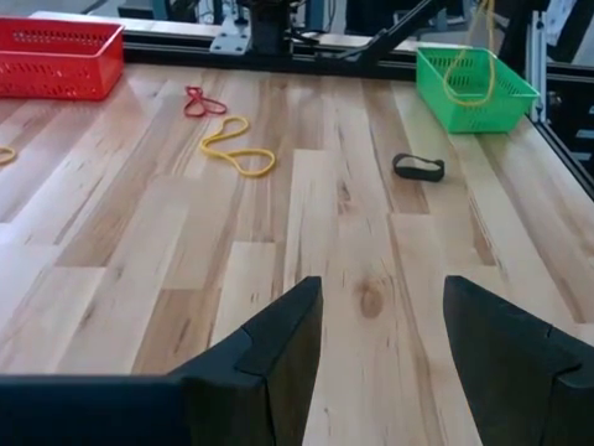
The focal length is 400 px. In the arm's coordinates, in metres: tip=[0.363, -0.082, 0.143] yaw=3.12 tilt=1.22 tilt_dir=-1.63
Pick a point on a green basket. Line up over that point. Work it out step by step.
Green basket: at (490, 118)
Going straight down, the gripper lands: below the picture
Offset right in the picture ≈ 0.169 m
Offset up in the picture ≈ 0.383 m
Picture right, in the arm's axes = (cos(yaw), sin(yaw)) = (cos(3.12), sin(3.12)) = (-1.000, 0.022)
Picture up, in the arm's axes = (-sin(yaw), cos(yaw)) = (-0.022, -1.000)
Move = offset right · picture right + offset up · picture up = 0.169 · (-1.000, 0.022) + 0.383 · (-0.022, -1.000) = (-0.177, -0.379) m
Goal = tip + move = (0.363, -0.082) + (-0.177, -0.379) = (0.186, -0.461) m
Length of the move = √((-0.177)² + (-0.379)²) = 0.418 m
Lined up before the move (within 0.02 m)? 0.418 ≥ 0.02, so no
